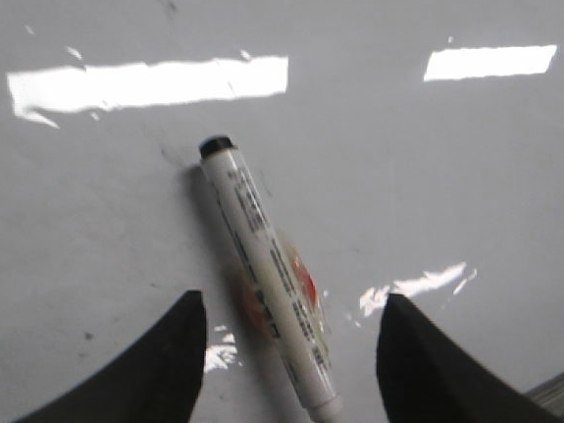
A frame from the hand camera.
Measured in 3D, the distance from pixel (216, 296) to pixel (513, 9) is 27.2 cm.
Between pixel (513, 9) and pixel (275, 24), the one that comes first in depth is pixel (275, 24).
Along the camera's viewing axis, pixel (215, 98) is 20.4 cm out.
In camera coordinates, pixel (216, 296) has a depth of 18.8 cm.
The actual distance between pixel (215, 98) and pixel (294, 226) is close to 6.4 cm.
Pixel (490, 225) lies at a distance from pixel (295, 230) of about 12.1 cm.
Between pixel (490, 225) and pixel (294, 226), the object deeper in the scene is pixel (490, 225).
